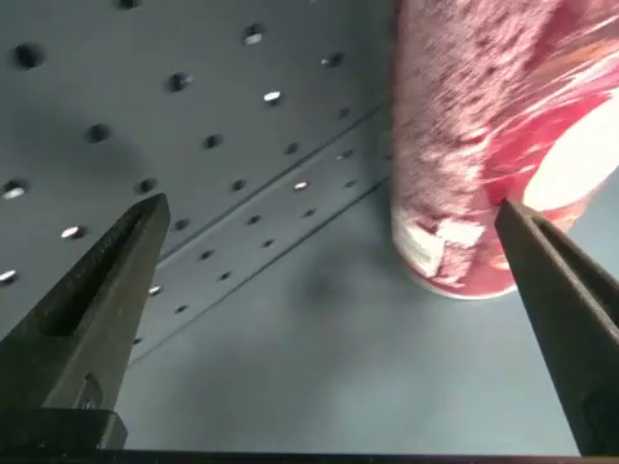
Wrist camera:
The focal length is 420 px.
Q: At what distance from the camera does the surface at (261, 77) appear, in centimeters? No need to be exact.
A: Looks like 13 centimeters.
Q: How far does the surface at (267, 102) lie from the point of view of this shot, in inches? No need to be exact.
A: The depth is 5 inches.
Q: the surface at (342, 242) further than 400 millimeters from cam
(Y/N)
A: N.
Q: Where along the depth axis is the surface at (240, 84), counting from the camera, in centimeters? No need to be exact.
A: Its depth is about 13 centimeters.
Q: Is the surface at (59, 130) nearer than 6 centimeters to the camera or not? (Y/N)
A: N.
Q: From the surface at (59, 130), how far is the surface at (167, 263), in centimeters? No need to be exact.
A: Around 7 centimeters.
